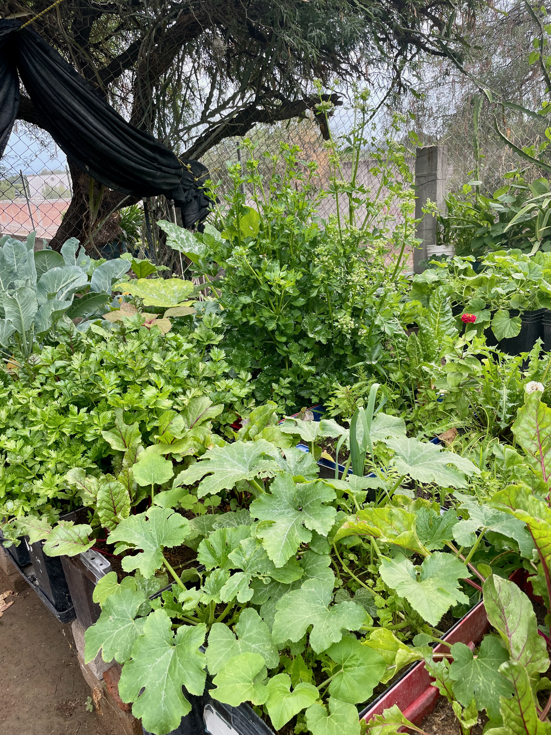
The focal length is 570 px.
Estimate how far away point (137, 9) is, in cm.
297.0
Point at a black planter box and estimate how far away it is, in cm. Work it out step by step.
Location: (84, 583)
Opposite edges: (84, 551), (85, 628)
Size in pixels = sqrt((85 - 84)**2 + (628 - 551)**2) = 77 px
True size ~ 15.3 cm
Distance = focal length * true size / size in pixels = 570 * 15.3 / 77 = 113.3 cm
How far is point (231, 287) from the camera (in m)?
1.569
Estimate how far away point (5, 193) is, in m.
2.745
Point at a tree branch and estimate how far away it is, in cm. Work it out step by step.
Location: (254, 118)
Opposite edges: (184, 153), (338, 95)
Size in pixels = sqrt((338 - 184)**2 + (153 - 95)**2) = 165 px
True size ~ 109.0 cm
Distance = focal length * true size / size in pixels = 570 * 109.0 / 165 = 376.5 cm
